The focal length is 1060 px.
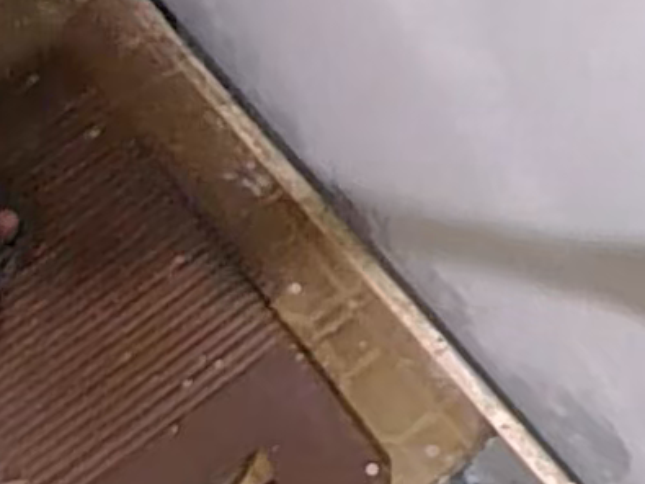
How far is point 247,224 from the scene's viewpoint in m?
1.261

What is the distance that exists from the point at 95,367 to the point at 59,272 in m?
0.120

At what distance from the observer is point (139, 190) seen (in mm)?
1256

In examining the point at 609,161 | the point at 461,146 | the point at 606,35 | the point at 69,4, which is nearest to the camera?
the point at 606,35

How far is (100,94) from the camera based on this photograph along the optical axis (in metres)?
1.291

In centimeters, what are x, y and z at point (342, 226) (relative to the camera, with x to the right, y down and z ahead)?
(2.0, -1.7, 115.0)

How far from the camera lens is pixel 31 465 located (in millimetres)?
1144

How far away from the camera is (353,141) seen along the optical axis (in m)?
1.056

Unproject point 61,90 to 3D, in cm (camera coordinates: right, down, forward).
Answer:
(-32.5, -18.9, 129.2)

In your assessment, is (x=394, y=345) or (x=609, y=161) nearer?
(x=609, y=161)

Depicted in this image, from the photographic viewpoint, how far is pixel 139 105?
1.284 m

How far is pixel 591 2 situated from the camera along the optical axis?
59.1cm

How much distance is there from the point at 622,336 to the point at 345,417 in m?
0.419

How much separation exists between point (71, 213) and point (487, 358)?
20.17 inches

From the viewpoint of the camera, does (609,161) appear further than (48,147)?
No

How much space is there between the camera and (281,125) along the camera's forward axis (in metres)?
1.158

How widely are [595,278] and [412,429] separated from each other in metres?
0.431

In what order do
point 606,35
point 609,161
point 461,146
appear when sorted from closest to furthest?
1. point 606,35
2. point 609,161
3. point 461,146

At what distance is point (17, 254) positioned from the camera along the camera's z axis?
1.187 m

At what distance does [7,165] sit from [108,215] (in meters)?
0.145

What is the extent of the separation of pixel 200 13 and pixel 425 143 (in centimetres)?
42.1

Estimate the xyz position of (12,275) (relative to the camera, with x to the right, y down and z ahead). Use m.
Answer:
(-0.358, 0.039, 1.191)

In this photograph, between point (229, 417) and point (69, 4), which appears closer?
point (229, 417)
